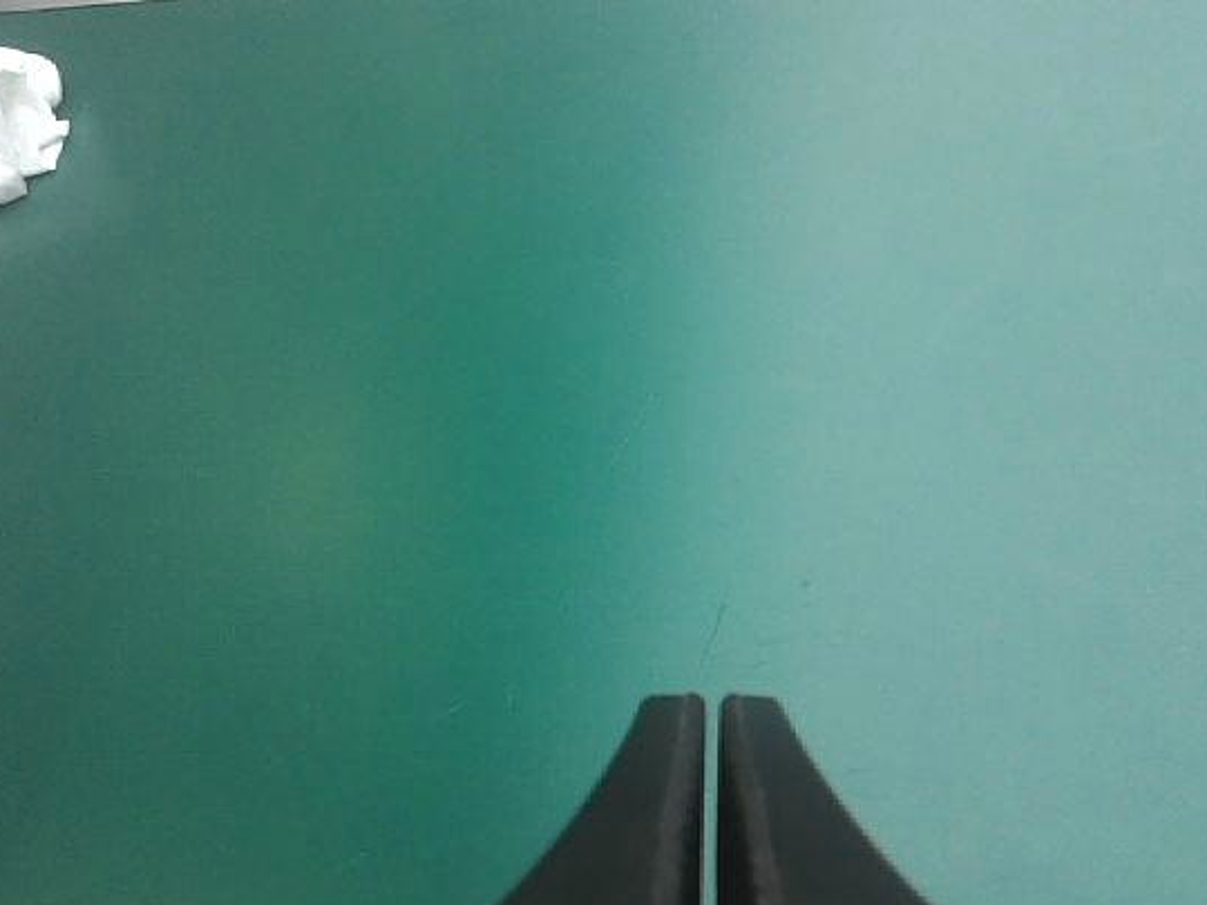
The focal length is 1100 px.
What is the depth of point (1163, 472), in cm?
44.3
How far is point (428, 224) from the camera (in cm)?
57.2
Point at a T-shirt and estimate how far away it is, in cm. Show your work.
Pixel: (21, 108)
Opposite edges: (26, 52), (26, 193)
Size in the image = 193 - 52 = 141 px
Actual size: about 8.3 cm
Distance = focal length * actual size / size in the image = 1100 * 8.3 / 141 = 64.8 cm
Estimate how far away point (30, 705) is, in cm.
47.1
